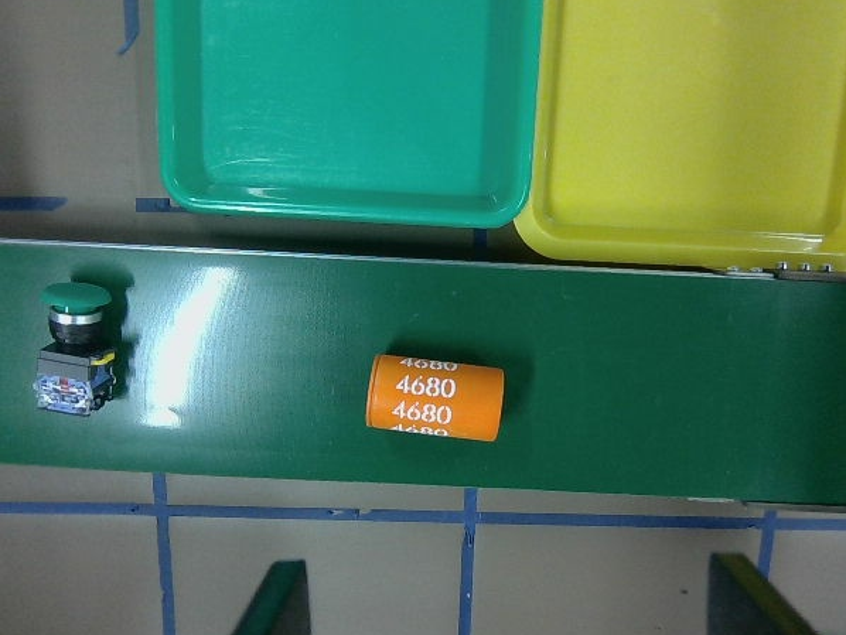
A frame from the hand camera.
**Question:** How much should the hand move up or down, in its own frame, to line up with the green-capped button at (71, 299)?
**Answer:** up 52 mm

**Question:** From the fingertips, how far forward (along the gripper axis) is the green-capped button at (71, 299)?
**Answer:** 253 mm

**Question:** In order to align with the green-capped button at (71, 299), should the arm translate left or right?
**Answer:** left

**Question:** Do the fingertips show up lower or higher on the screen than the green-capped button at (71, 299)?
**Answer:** lower

